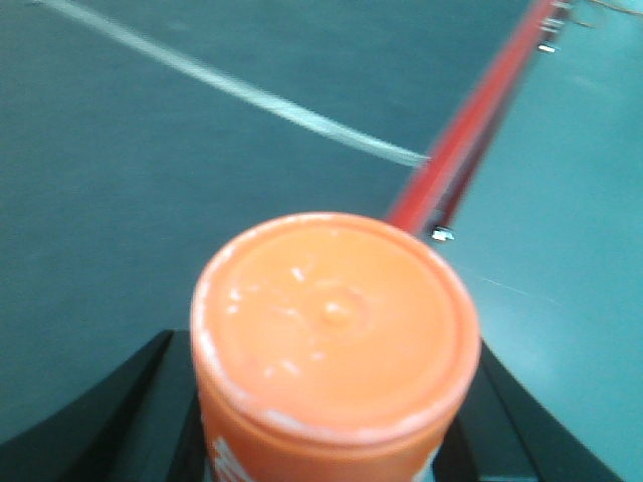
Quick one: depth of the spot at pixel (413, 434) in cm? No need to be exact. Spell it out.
Seven centimetres
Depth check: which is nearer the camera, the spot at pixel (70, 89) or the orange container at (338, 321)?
The orange container at (338, 321)
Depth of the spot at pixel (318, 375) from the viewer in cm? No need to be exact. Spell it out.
Eight centimetres
